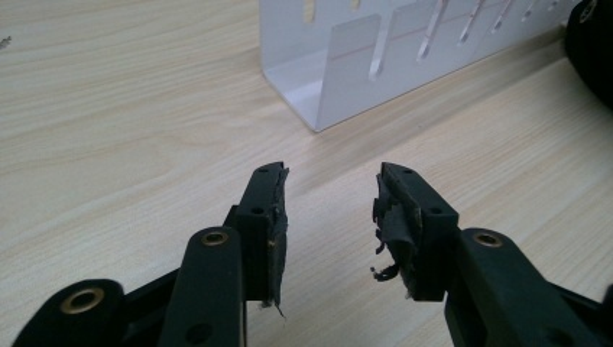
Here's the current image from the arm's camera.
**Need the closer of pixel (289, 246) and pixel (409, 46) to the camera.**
pixel (289, 246)

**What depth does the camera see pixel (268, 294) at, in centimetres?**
roughly 8.1cm

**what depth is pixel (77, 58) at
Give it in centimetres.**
roughly 21.1cm

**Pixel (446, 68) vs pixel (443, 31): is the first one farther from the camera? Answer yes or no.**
yes

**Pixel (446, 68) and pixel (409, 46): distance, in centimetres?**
roughly 6.2cm

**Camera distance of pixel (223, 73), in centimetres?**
roughly 21.6cm

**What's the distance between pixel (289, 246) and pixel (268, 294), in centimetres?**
roughly 6.9cm

